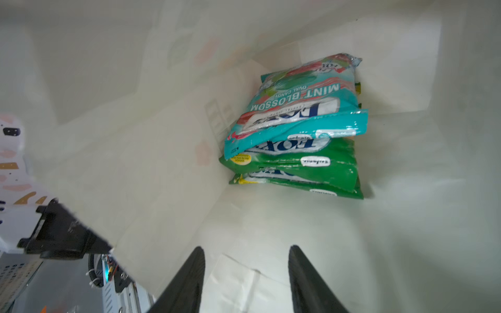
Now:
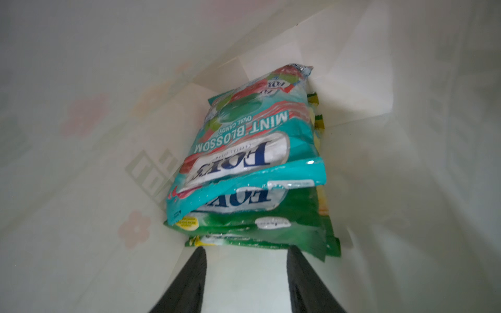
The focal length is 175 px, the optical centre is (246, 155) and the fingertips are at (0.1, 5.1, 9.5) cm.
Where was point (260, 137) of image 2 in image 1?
[313, 101]
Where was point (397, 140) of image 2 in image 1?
[426, 130]
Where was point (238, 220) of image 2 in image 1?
[286, 158]
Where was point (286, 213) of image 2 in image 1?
[327, 154]
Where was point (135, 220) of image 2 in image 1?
[204, 146]
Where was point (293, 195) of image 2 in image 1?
[335, 144]
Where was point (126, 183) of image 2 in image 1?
[201, 118]
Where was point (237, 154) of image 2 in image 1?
[292, 111]
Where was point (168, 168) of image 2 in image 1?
[228, 119]
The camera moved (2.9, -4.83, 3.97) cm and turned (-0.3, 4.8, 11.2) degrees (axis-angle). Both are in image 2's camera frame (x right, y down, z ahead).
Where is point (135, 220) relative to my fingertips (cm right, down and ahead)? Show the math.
In image 1: (204, 146)
Lens distortion: small, but non-square pixels can throw off triangulation
Depth by eye ≈ 14.2 cm
Right of the camera ≈ -9.0 cm
Down from the camera ≈ 4.9 cm
From the fingertips = (right, down, depth) - fingertips = (-9.0, 4.9, 14.2) - (0.1, 5.1, 9.5) = (-9.1, -0.2, 4.7) cm
Between the fingers? no
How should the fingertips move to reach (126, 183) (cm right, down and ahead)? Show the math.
In image 1: (201, 118)
Lens distortion: small, but non-square pixels can throw off triangulation
Depth by eye ≈ 14.3 cm
Right of the camera ≈ -9.8 cm
Down from the camera ≈ 2.1 cm
From the fingertips = (right, down, depth) - fingertips = (-9.8, 2.1, 14.3) - (0.1, 5.1, 9.5) = (-9.9, -3.0, 4.8) cm
Between the fingers? no
